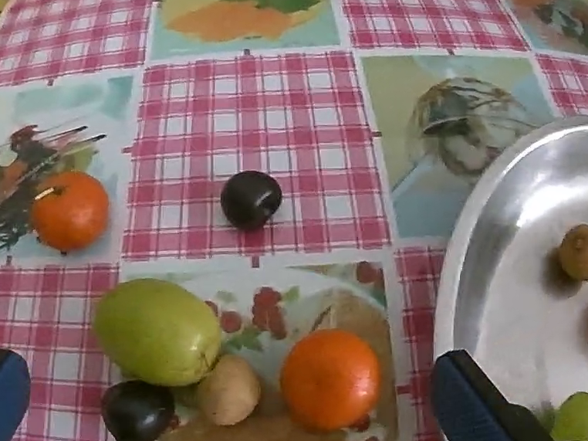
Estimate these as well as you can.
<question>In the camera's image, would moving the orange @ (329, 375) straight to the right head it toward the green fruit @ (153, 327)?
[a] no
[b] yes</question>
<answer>a</answer>
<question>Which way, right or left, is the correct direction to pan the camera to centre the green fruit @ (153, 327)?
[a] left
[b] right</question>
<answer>a</answer>
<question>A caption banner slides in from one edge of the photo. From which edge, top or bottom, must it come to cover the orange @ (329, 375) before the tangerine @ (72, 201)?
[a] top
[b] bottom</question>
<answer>b</answer>
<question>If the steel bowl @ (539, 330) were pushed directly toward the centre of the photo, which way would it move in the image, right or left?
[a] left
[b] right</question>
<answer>a</answer>
